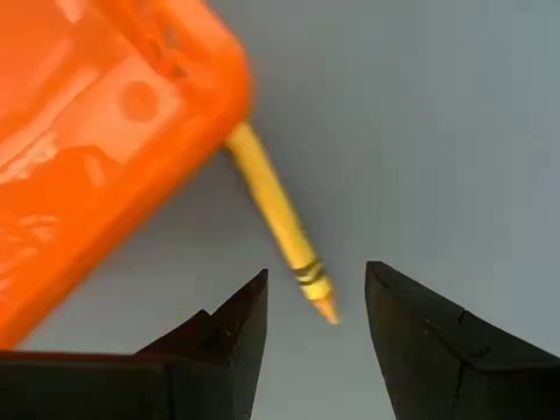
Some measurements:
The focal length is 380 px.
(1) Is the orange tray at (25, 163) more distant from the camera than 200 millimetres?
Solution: no
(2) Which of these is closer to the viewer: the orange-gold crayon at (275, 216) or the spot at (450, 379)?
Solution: the spot at (450, 379)
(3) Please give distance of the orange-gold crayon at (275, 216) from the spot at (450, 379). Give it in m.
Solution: 0.069 metres
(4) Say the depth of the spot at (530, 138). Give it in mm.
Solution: 122 millimetres
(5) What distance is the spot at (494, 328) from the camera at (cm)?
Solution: 6.7 centimetres
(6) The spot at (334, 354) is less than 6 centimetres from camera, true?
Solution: no
